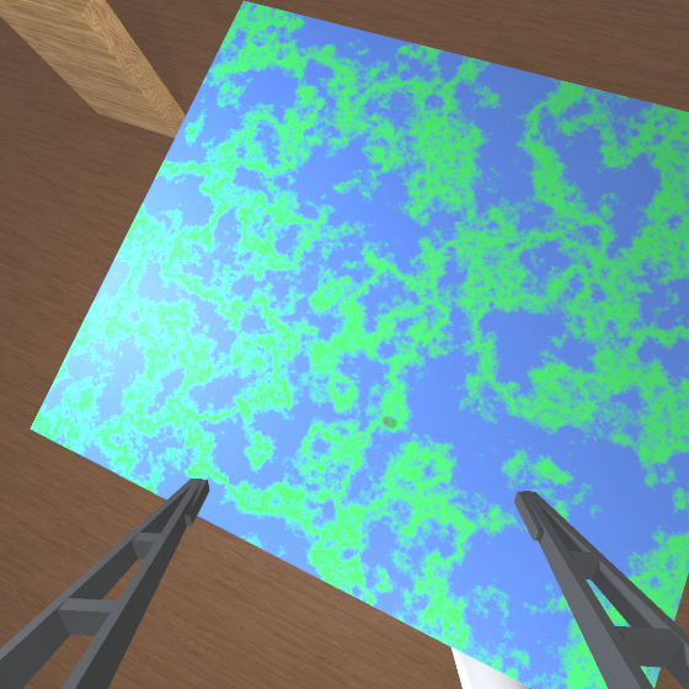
Estimate the camera's range to the surface at (294,227). No need to be exact. Depth: 443 millimetres.
distance from camera to the surface at (225,58)? No need to be exact. Maybe 492 millimetres.
What's the depth to the surface at (327,225)? No need to be exact. About 439 millimetres from the camera.
How far away from the viewer does the surface at (383,225) sit? No need to be exact. Roughly 431 millimetres.
Seen from the camera, which is farther off, the surface at (163,658) or the surface at (94,406)? That would be the surface at (163,658).
I need to know if the surface at (190,246) is closer than 600 millimetres to the camera. yes
I want to know how far the surface at (163,658) is from the surface at (294,227). No need to be exact. Roughly 1658 millimetres in a straight line.
